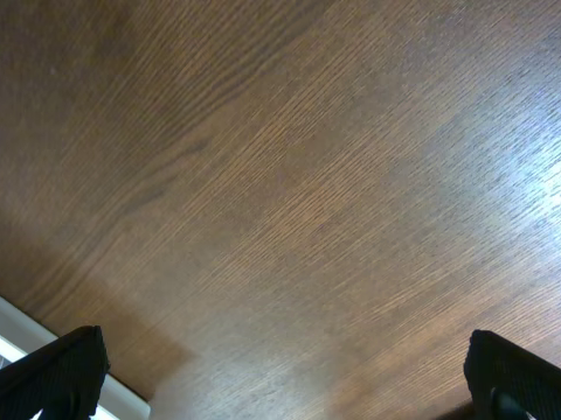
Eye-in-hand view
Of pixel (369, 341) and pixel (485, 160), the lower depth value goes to pixel (485, 160).
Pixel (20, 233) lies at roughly 31cm from the camera.
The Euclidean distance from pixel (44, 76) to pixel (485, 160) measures 30cm.
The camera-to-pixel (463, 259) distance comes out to 27cm.
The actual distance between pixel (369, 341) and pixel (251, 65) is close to 23cm.
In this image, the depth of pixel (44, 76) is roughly 26cm.
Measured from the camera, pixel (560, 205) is 25cm away.
